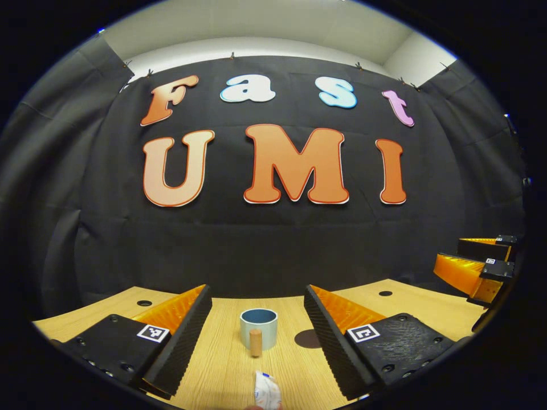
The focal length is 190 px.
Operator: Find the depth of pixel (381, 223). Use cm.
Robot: 74.4 centimetres.
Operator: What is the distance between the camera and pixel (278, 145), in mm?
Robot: 708 millimetres.
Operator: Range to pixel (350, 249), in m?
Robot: 0.726 metres.
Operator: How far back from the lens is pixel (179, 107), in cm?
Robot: 71.8 centimetres.
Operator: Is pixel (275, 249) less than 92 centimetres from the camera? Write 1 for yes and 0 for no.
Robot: 1
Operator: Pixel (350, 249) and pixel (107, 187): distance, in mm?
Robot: 1192 millimetres.
